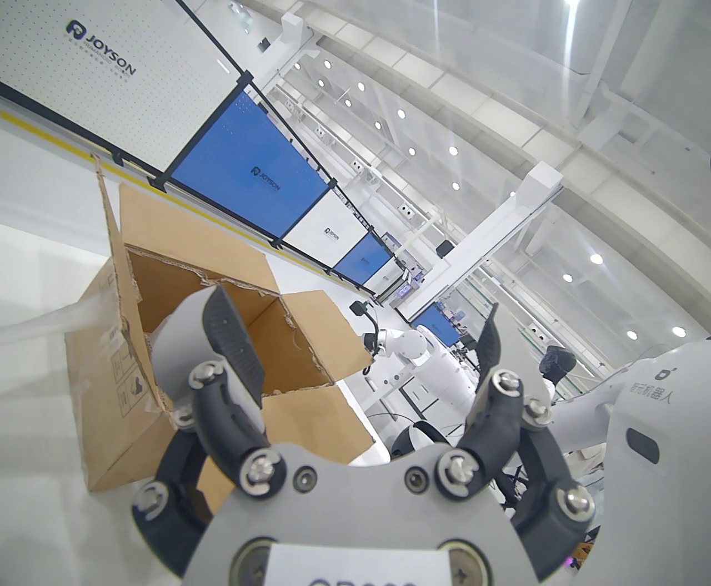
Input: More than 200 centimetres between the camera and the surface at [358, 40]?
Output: Yes
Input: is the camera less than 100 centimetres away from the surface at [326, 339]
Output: Yes
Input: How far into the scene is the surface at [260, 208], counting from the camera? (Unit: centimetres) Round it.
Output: The surface at [260, 208] sits about 298 centimetres away.
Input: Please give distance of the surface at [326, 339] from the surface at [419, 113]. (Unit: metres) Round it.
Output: Approximately 6.86 metres.
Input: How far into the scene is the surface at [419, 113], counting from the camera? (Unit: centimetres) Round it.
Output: The depth is 583 centimetres.
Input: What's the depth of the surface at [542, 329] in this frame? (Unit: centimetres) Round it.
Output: 651 centimetres from the camera.
